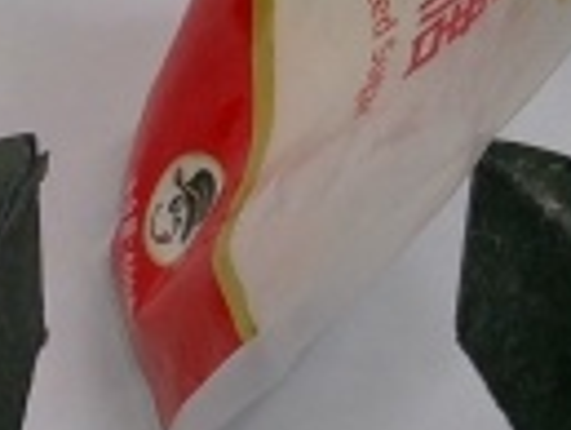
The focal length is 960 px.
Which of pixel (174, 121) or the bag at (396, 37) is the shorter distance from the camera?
bag at (396, 37)

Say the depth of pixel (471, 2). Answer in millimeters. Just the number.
133

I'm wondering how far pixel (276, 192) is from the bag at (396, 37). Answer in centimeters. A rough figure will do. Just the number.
3

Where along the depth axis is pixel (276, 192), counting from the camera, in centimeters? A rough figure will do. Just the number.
15

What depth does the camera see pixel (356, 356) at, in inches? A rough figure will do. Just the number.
9

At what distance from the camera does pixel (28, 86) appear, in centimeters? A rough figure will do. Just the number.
23

